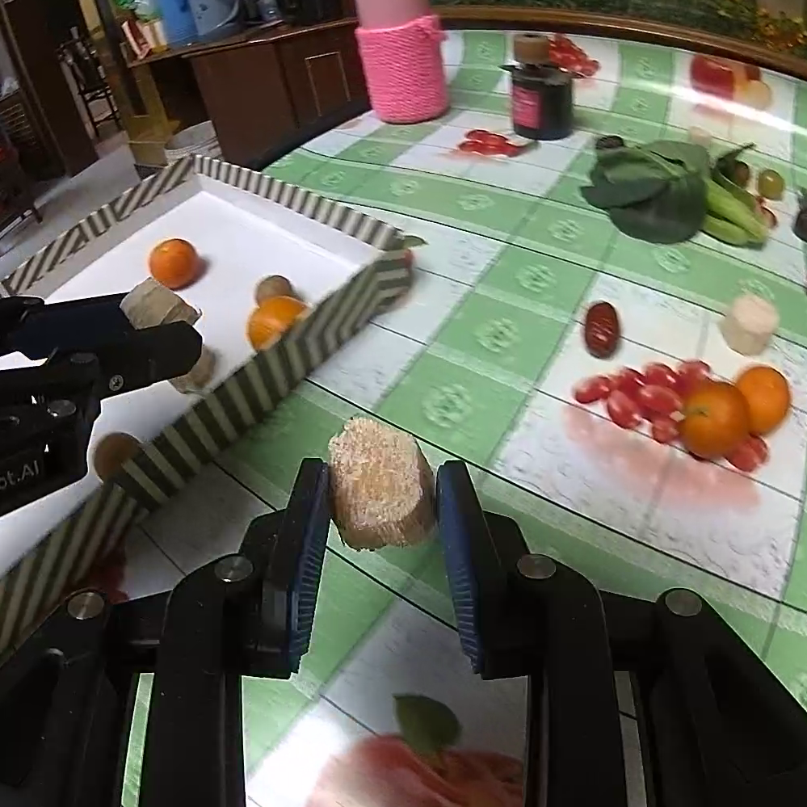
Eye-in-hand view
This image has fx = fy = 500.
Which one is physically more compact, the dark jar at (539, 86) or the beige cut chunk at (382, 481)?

beige cut chunk

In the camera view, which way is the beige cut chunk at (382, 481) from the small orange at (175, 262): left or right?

right

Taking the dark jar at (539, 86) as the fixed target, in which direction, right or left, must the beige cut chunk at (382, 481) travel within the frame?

right

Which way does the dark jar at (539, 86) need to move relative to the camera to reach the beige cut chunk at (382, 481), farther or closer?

closer

